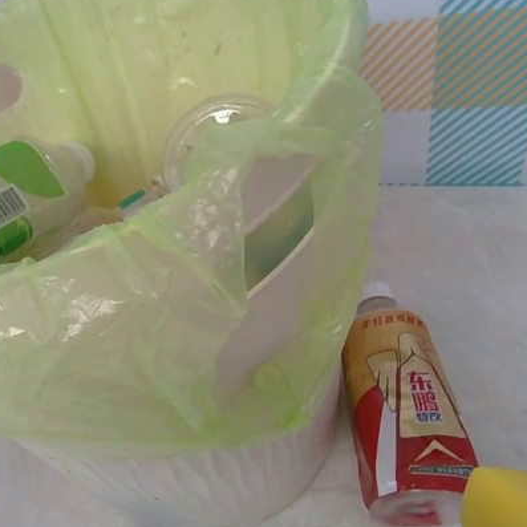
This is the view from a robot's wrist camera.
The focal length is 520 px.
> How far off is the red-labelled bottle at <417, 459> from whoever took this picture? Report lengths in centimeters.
About 31.1 centimeters from the camera.
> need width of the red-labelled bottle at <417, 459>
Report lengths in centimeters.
I'd say 6.6 centimeters.
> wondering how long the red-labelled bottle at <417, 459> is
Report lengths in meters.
I'd say 0.175 meters.
